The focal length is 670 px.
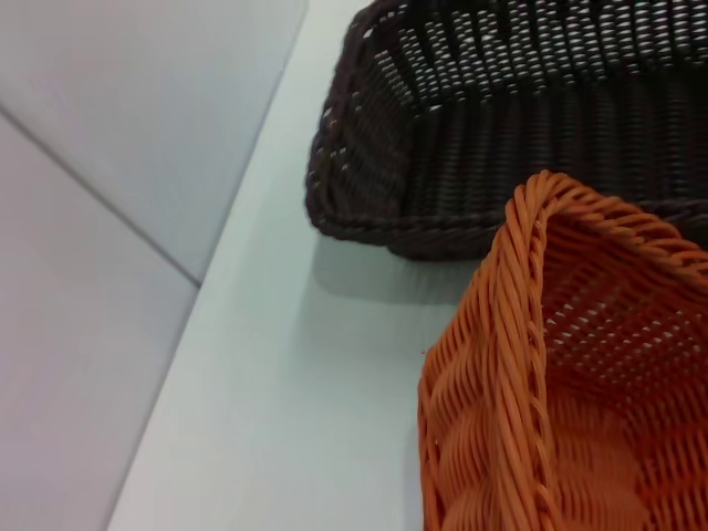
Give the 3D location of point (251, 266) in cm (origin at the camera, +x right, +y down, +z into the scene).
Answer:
(-8.4, -0.2, 59.2)

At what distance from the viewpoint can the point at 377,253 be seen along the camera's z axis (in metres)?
0.532

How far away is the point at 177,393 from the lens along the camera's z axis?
55.5cm

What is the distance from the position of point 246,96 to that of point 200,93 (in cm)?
6.7

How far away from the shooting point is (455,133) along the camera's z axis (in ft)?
1.793

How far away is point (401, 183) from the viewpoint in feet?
1.768

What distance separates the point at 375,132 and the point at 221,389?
23.7 cm

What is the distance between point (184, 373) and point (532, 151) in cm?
32.9

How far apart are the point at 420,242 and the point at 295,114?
296 mm

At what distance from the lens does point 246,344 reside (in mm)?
548

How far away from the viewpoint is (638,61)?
19.28 inches

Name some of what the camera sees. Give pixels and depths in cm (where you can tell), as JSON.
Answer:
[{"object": "brown basket", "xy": [498, 121], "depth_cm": 53.4}, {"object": "orange basket", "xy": [575, 375]}]

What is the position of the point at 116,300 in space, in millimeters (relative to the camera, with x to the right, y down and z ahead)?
(-175, 24, 517)

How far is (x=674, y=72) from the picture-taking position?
482 millimetres

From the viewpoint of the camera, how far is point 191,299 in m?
0.594
